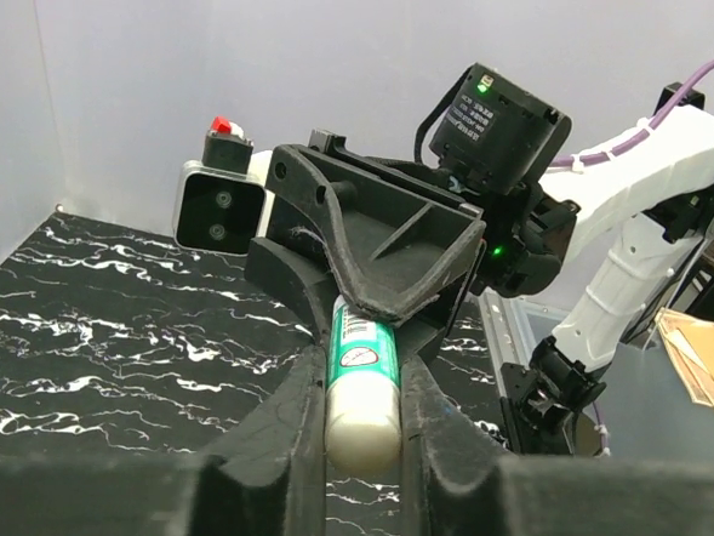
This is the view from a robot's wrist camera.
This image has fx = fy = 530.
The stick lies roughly 32 mm from the fingertips.
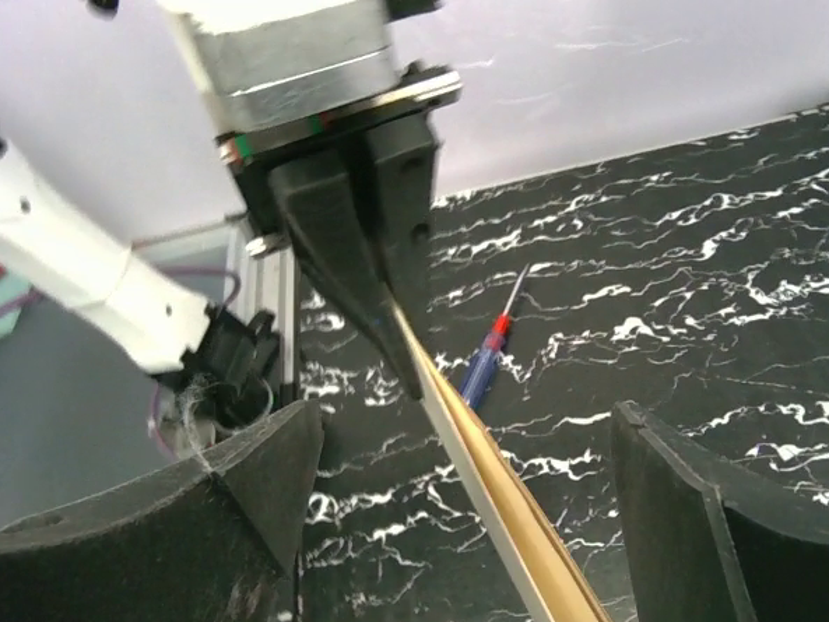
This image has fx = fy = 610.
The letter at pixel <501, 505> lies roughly 65 mm from the fingertips.
